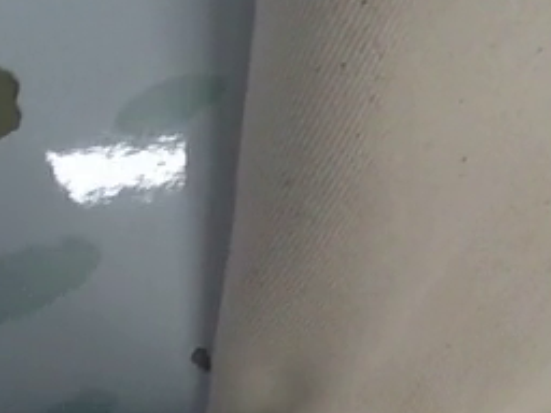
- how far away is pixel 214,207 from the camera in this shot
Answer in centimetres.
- 13.1 centimetres
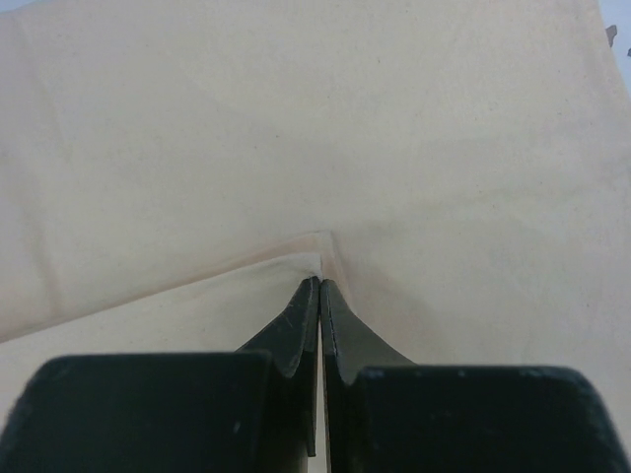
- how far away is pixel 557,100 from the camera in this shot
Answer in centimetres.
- 18.6 centimetres
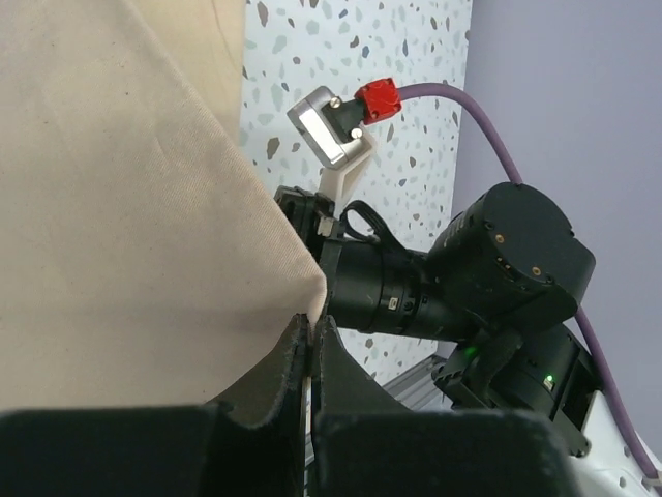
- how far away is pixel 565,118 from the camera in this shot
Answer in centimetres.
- 63.4 centimetres
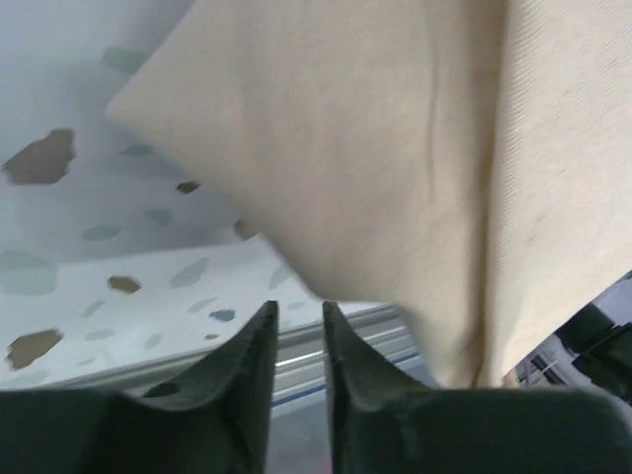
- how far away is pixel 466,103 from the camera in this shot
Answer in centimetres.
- 7.1 centimetres
